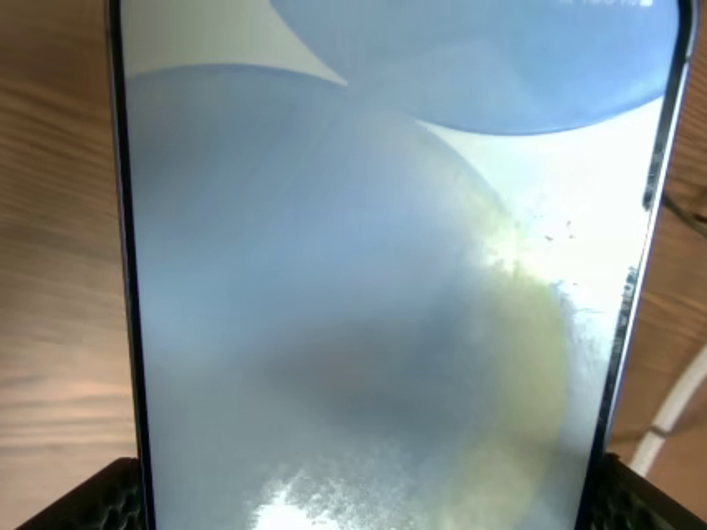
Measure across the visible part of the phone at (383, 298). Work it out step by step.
True size: about 7.1 cm
Endpoints: (128, 298), (639, 298)
Apparent size = 639 - 128 = 511 px
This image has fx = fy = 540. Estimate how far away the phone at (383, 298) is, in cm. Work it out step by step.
Depth = focal length * true size / apparent size = 540 * 7.1 / 511 = 7.5 cm
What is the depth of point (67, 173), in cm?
28.3
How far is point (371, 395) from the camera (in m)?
0.080
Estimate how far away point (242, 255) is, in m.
0.074
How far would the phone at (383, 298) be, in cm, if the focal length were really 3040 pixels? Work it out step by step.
Depth = focal length * true size / apparent size = 3040 * 7.1 / 511 = 42.2 cm
